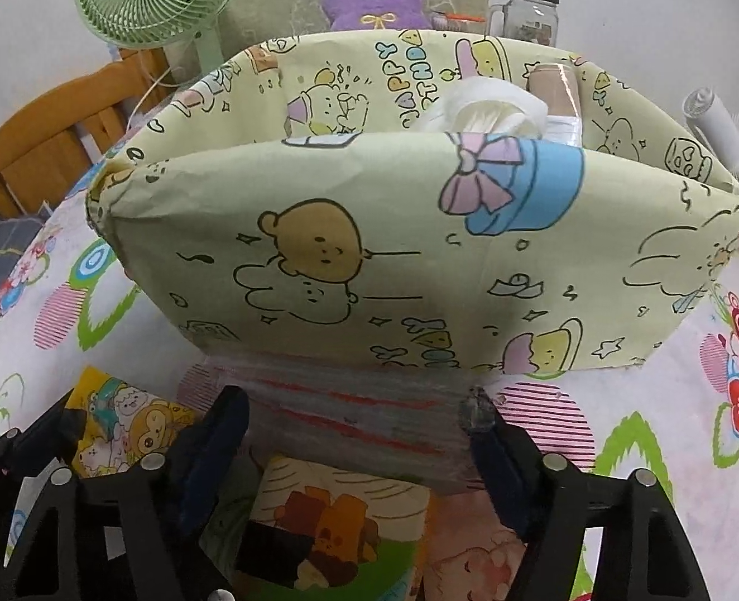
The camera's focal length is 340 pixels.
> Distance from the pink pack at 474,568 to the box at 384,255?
roughly 0.099 metres
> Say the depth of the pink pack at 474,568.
About 0.081 metres from the camera.
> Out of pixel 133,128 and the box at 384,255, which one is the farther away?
It would be pixel 133,128.
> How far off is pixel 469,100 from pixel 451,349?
Roughly 0.087 metres.
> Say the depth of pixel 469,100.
0.104 metres, roughly.
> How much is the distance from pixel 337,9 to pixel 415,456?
Roughly 0.487 metres.
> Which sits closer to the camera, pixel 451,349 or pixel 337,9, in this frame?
It looks like pixel 451,349 is nearer.
